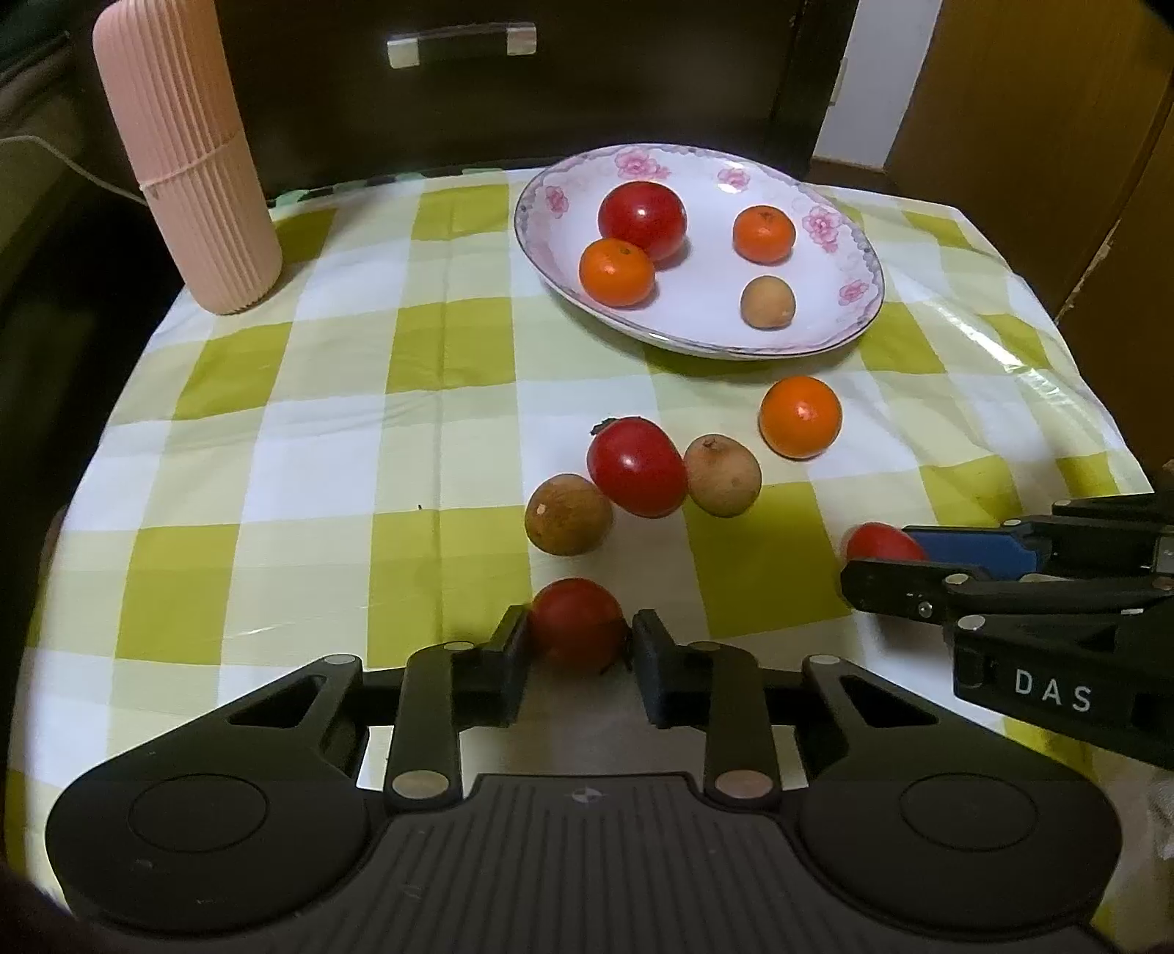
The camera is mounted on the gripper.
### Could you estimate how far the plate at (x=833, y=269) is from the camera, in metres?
It's roughly 0.253 metres from the lens.

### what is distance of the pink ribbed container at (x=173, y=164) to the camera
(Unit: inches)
Maybe 6.2 inches.

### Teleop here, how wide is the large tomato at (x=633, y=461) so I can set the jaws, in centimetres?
3.9 centimetres or so.

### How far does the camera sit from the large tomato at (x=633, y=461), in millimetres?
I'd estimate 181 millimetres.

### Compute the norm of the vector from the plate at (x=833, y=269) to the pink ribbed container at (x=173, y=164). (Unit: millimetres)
My estimate is 331 millimetres.

